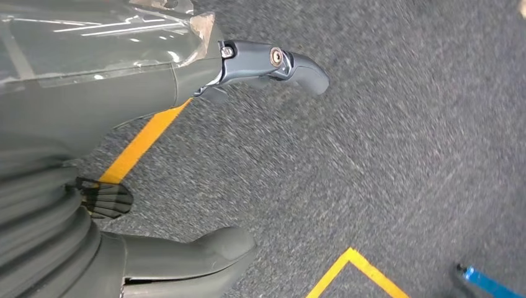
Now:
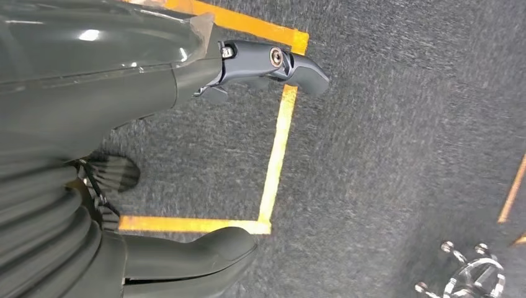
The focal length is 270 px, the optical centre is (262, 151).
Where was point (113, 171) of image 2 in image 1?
[105, 199]
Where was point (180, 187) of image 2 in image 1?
[173, 213]
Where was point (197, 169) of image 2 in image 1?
[189, 194]
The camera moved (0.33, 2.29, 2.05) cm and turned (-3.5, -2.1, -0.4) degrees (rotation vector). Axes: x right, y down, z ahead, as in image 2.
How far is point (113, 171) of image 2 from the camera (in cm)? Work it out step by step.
Match in image 1: (105, 199)
Lens distortion: small
Corrected for the turn = (105, 199) rotated by (3.5, 2.1, 0.4) degrees = (119, 180)
Disparity in y = 180 - 171 = 9 px, too small to triangulate
Depth by eye ~ 63.0 cm
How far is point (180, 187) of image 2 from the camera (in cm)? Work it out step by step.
Match in image 1: (173, 213)
Lens distortion: small
Corrected for the turn = (173, 213) rotated by (3.5, 2.1, 0.4) degrees = (184, 195)
Disparity in y = 195 - 187 = 8 px, too small to triangulate
Depth by eye ~ 71.4 cm
